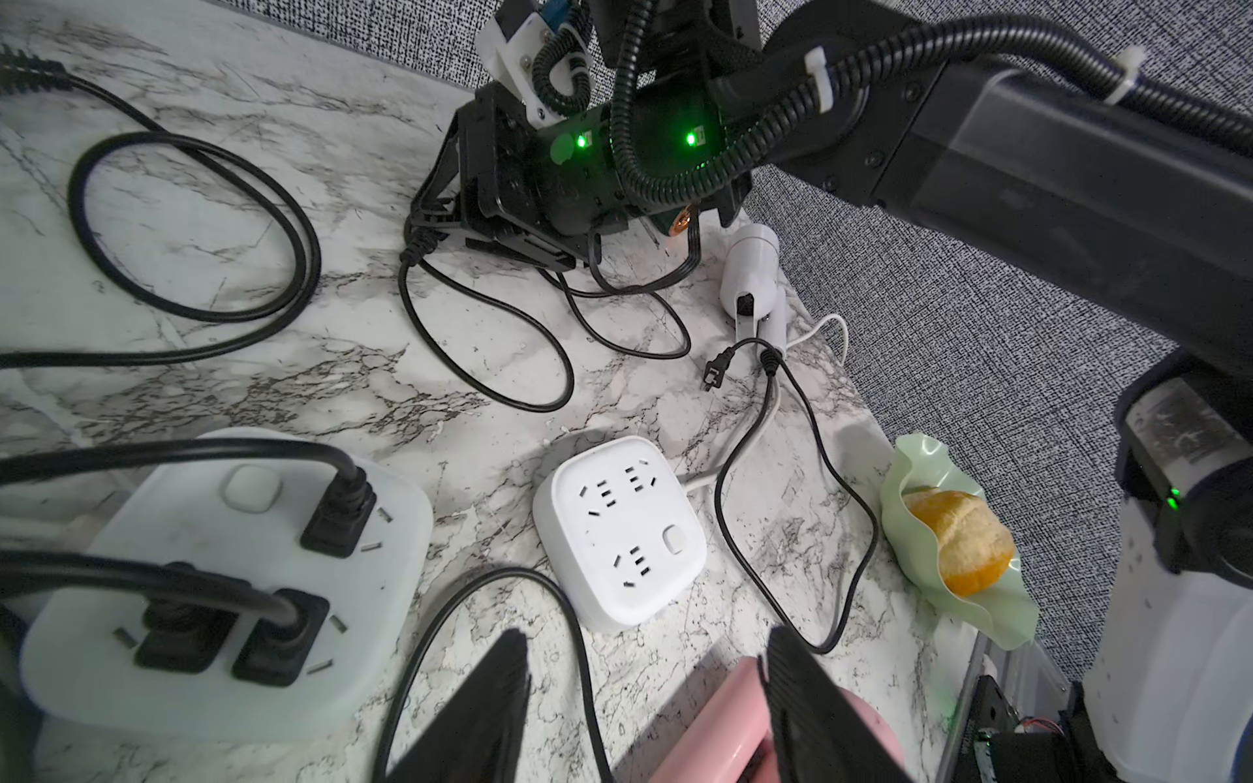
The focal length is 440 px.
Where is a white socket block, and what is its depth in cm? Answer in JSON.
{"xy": [615, 520], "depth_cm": 25.5}
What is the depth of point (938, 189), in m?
0.172
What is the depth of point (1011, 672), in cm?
50.0
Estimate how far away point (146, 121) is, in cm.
22.5
